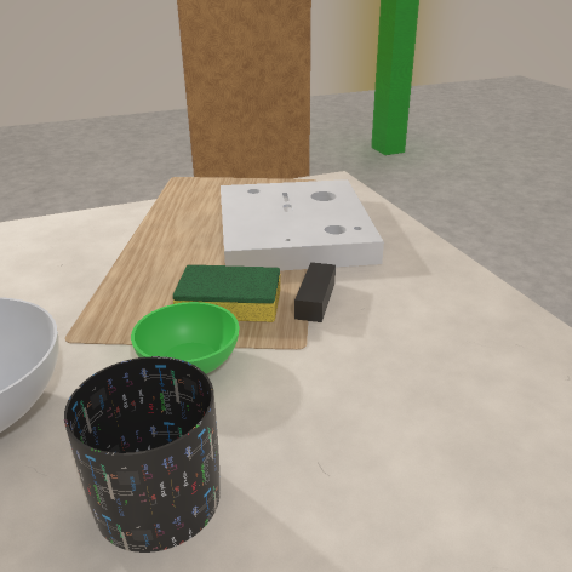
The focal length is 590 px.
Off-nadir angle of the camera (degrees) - 60°
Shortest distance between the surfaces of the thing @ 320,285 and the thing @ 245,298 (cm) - 1.9 cm
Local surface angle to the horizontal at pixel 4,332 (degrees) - 60°
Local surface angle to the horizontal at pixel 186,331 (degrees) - 47°
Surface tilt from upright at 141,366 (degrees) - 0°
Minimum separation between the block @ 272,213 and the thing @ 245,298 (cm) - 3.0 cm
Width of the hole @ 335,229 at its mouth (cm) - 2.7 cm
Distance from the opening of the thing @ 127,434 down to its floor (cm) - 8.7 cm
